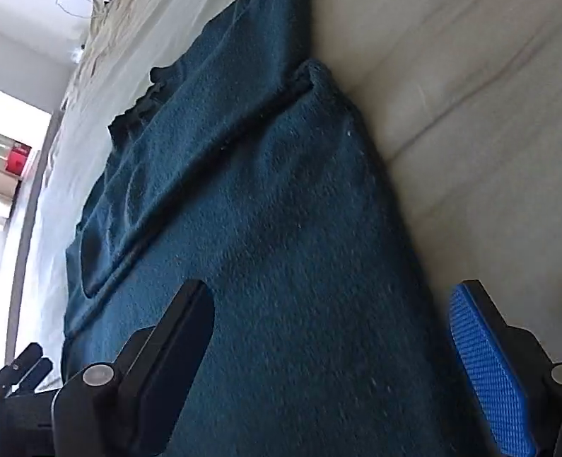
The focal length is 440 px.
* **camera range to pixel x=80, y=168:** 71.8 centimeters
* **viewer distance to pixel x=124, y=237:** 39.8 centimeters
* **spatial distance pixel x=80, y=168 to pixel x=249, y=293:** 60.2 centimeters
